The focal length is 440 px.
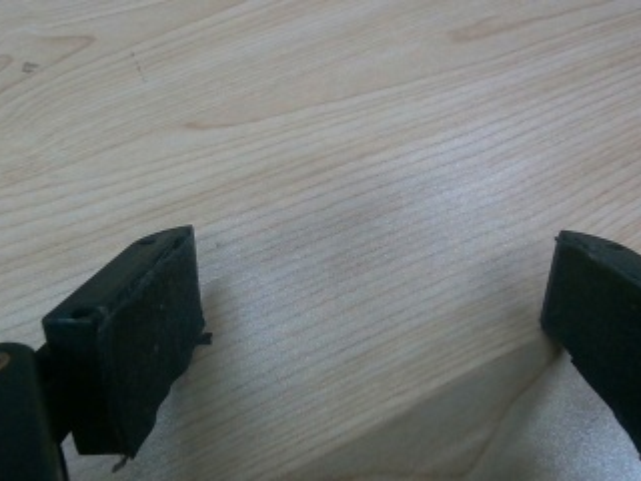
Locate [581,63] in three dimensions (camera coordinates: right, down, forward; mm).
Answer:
(100, -68, 162)

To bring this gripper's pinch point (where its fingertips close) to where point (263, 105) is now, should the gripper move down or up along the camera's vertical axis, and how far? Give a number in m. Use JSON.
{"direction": "up", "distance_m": 0.055}

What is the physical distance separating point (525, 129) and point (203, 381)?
5.29 inches

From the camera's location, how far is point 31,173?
0.144 metres

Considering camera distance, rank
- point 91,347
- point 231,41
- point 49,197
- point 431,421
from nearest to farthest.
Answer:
point 91,347, point 431,421, point 49,197, point 231,41

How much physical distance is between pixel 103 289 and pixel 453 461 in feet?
0.321

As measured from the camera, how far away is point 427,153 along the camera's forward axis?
0.483ft

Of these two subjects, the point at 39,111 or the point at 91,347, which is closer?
the point at 91,347

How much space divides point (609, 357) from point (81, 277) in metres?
0.137

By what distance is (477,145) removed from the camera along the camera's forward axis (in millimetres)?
148

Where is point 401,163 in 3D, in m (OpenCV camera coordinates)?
(0.027, -0.026, 0.146)

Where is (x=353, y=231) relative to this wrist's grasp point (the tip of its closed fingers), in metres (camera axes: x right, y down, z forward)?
(-0.002, -0.010, 0.024)

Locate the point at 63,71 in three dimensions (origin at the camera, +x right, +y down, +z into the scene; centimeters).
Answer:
(-9.4, -6.2, 16.0)

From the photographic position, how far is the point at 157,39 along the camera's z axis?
6.55 inches

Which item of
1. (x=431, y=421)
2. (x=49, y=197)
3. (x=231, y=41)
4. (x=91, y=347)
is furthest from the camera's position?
(x=231, y=41)

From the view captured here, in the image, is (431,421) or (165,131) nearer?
(431,421)

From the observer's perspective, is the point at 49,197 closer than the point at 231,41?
Yes

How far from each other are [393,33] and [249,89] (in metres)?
0.061

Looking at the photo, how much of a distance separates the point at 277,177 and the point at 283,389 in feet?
0.218

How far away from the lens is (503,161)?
146 mm

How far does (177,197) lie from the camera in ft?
0.463

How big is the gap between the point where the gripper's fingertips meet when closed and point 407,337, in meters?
0.027

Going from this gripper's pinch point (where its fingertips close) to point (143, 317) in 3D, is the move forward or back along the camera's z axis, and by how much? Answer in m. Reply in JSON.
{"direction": "back", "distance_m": 0.038}

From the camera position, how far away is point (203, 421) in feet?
0.388

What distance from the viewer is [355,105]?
155 millimetres

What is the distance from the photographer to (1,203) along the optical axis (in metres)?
0.140

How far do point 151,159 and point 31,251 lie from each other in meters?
0.046
